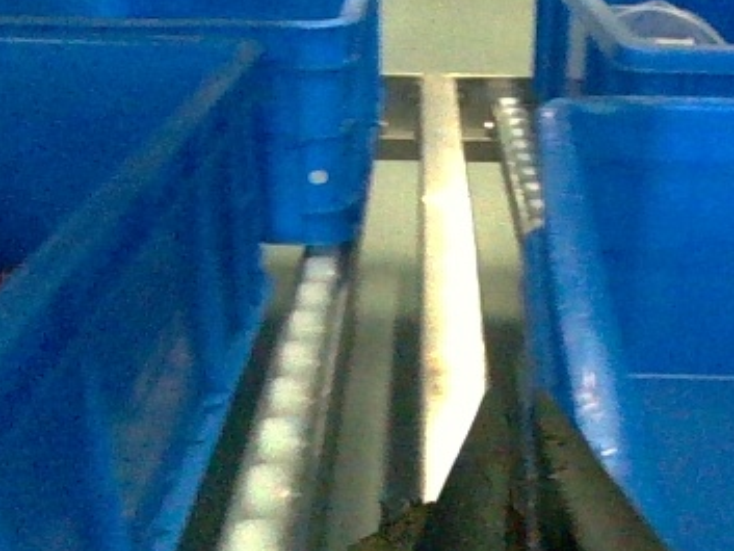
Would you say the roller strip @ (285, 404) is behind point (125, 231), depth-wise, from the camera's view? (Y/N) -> Y.
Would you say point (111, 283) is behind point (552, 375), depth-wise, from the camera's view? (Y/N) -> Y.
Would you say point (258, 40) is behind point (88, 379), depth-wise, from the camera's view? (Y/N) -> Y.
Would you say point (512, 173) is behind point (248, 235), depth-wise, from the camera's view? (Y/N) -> Y.
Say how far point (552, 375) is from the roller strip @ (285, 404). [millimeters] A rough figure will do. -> About 251 mm.
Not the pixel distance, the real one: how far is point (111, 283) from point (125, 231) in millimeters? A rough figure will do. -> About 20 mm.
